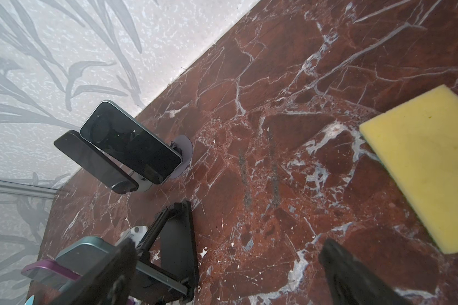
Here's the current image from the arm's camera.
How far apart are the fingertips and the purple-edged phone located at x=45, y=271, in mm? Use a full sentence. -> The purple-edged phone located at x=45, y=271 is located 285 mm from the end effector's fingertips.
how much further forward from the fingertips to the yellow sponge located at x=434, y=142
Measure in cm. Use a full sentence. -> The fingertips would come level with the yellow sponge located at x=434, y=142 after a forward move of 7.7 cm.
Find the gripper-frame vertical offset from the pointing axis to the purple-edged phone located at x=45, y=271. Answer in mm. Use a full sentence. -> The gripper's vertical error to the purple-edged phone located at x=45, y=271, expressed in its own frame, is 154 mm down.
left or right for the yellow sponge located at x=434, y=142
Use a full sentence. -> To reach the yellow sponge located at x=434, y=142, the hand has to go right.
